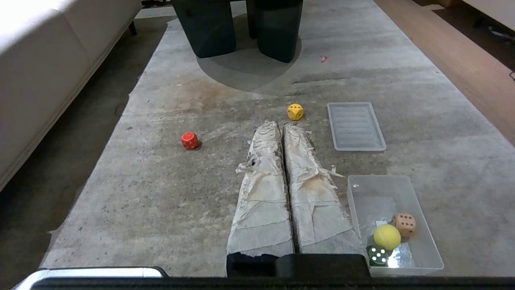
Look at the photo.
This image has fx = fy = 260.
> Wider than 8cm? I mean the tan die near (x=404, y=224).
nope
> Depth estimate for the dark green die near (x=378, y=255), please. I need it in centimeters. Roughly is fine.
It's about 65cm away.
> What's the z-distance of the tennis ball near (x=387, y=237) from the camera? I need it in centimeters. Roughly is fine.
The tennis ball near (x=387, y=237) sits about 68cm away.
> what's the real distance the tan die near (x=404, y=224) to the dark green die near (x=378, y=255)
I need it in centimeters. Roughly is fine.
Looks like 12cm.
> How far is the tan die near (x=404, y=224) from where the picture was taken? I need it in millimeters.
Depth: 703mm.
